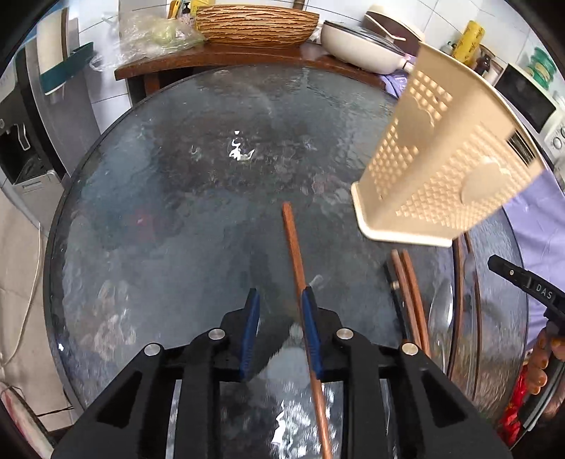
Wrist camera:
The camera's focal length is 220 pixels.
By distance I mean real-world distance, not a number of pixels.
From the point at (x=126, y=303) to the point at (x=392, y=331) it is 201 mm.
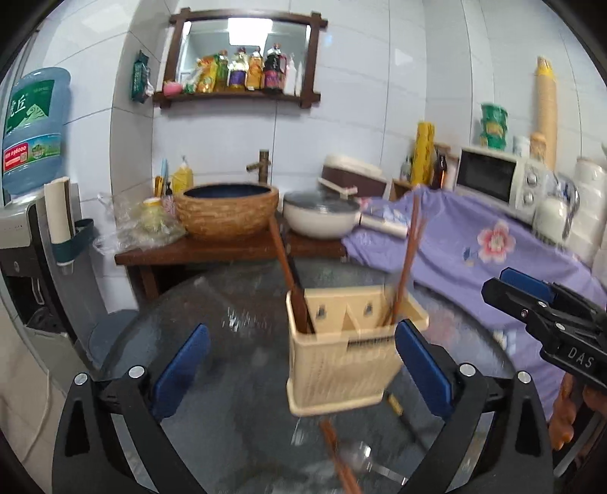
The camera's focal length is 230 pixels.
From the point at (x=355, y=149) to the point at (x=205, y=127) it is 759 mm.
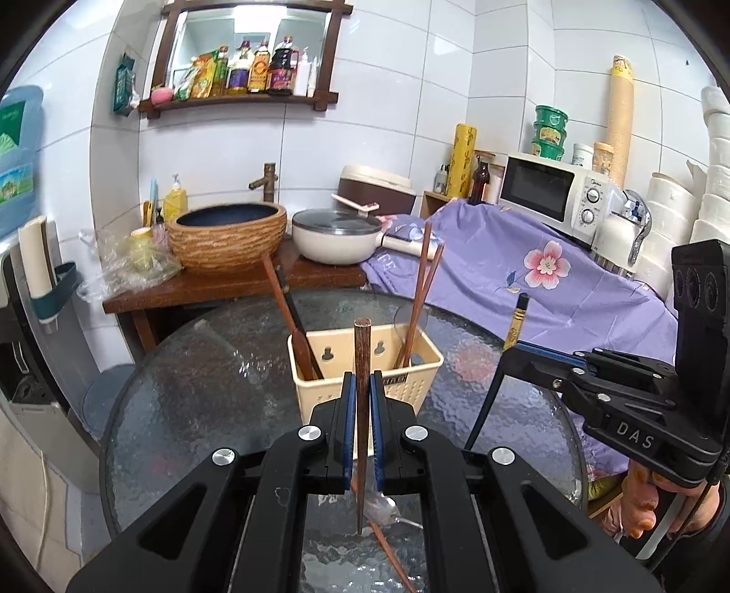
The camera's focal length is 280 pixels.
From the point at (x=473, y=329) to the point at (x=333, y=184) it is 845 mm.
